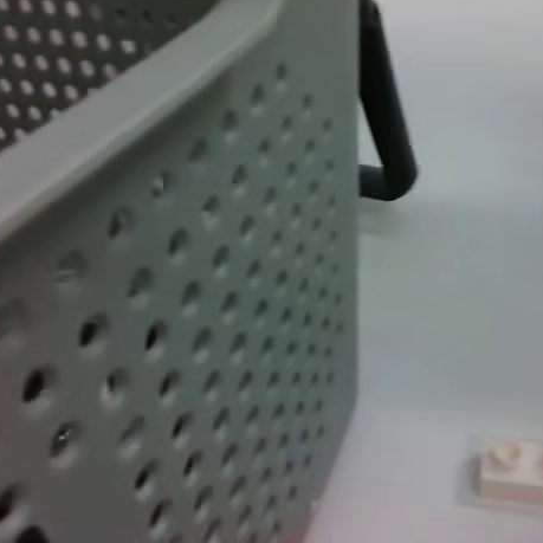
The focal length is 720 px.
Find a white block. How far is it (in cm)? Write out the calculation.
Position in the image: (519, 471)
Endpoints: (530, 504), (538, 444)
Size in the image = sqrt((538 - 530)^2 + (504 - 444)^2) = 61 px
Physical size ≈ 1.8 cm
Distance from the camera = focal length * physical size / size in the image = 720 * 1.8 / 61 = 21.2 cm
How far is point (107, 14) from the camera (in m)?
0.24
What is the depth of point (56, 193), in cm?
7.2
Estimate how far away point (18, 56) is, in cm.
26.1
